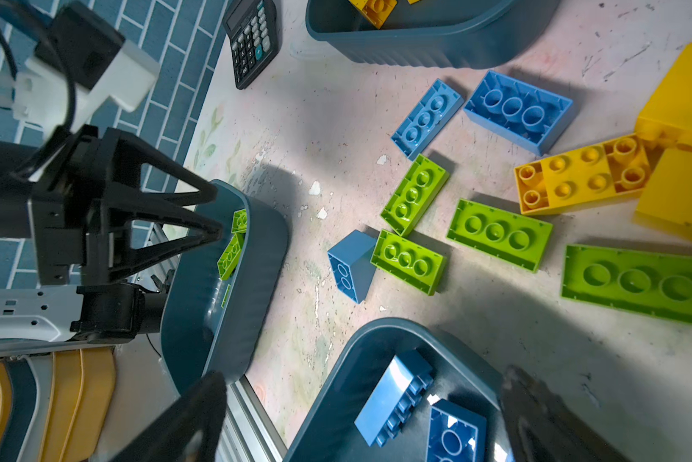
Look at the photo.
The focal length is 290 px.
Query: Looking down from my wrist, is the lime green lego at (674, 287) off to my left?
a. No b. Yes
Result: a
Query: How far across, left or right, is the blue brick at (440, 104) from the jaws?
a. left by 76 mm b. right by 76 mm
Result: b
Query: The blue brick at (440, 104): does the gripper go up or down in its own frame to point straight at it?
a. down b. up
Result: b
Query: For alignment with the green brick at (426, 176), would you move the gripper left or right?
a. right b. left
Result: a
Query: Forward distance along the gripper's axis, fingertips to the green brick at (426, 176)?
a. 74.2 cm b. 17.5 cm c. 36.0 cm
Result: b
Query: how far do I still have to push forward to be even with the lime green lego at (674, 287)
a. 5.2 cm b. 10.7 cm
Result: a
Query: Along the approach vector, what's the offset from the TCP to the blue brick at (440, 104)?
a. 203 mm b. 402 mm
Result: a
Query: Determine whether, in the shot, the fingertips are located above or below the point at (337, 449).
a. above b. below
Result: a
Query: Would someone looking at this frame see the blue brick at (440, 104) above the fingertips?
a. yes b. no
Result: a
